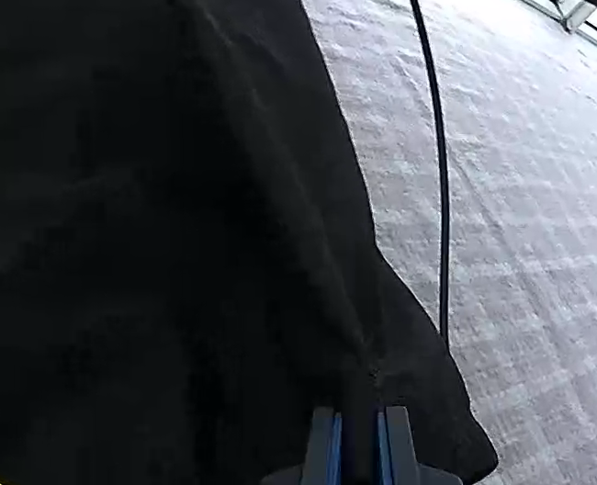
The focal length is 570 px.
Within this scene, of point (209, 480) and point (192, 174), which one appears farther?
point (192, 174)

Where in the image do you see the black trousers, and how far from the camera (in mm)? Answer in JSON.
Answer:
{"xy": [21, 223], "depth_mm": 184}

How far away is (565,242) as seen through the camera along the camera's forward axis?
39.8 centimetres

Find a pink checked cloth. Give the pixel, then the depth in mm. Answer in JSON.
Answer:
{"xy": [572, 242], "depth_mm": 406}

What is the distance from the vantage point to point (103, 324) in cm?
17.9

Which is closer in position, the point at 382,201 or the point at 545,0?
the point at 382,201

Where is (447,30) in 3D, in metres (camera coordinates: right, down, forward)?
(0.151, -0.224, 0.548)

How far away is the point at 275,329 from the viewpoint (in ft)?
0.682

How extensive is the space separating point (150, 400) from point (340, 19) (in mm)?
356

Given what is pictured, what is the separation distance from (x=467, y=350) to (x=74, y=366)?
19.0cm

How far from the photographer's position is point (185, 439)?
171mm

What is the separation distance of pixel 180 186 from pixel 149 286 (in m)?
0.048

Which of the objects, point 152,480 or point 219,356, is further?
point 219,356

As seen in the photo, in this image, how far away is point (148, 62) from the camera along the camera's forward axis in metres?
0.258

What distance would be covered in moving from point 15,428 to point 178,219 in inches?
4.01

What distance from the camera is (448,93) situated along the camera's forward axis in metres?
0.445

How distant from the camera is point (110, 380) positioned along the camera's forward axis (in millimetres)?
171

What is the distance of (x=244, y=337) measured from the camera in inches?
7.93

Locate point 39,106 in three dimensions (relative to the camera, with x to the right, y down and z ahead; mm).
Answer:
(-110, -58, 217)
